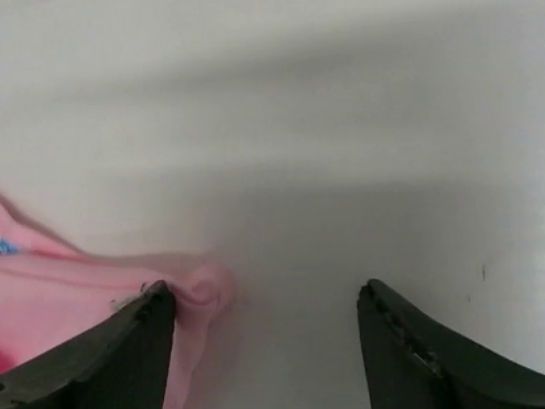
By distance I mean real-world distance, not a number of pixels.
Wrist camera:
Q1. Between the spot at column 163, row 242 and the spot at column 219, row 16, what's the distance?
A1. Best guess: 3 in.

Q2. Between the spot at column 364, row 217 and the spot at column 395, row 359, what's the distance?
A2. Best guess: 2 in.

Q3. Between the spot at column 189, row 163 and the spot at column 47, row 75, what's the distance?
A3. Best guess: 3 in.

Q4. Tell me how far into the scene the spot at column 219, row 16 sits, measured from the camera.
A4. It's 7 in away.

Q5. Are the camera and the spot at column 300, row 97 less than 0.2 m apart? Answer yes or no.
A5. yes

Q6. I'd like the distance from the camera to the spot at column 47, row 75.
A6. The spot at column 47, row 75 sits about 7 in away.

